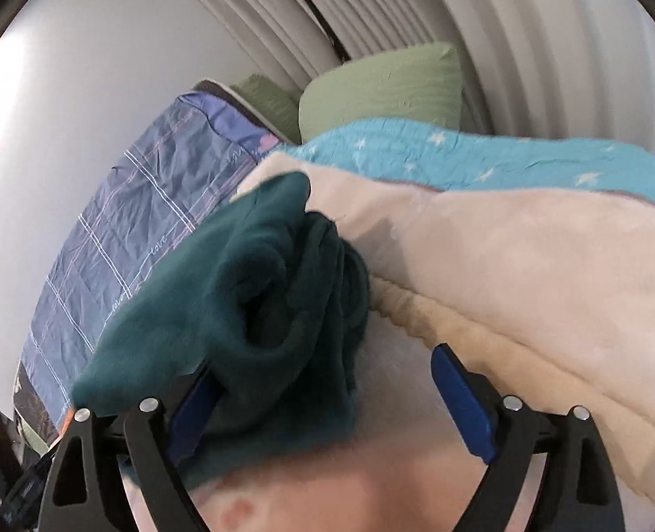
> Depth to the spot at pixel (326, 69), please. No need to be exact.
approx. 31 in
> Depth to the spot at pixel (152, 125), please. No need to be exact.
approx. 29 in
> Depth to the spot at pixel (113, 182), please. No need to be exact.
approx. 28 in
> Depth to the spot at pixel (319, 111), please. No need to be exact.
approx. 26 in
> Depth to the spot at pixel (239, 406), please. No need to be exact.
approx. 3 in
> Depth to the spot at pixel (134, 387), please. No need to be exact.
approx. 3 in
